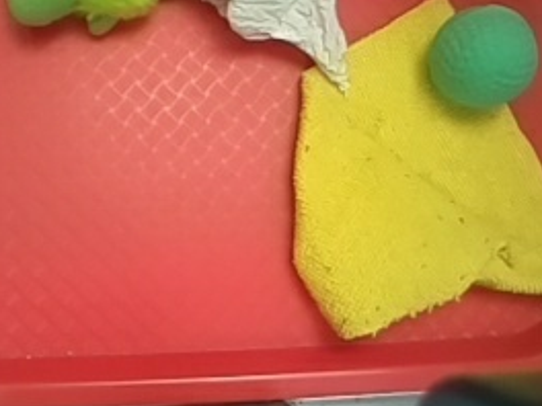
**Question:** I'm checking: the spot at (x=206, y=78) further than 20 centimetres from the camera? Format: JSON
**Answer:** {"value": true}

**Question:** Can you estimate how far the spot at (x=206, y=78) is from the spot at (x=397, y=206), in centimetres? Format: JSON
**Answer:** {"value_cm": 10.6}

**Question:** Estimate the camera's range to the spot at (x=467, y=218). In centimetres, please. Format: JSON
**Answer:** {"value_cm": 32.1}

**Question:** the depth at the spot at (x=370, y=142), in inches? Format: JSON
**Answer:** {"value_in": 12.6}

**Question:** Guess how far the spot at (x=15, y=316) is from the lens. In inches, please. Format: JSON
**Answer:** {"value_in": 11.6}

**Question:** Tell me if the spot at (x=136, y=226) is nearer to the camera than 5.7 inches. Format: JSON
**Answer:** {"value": false}

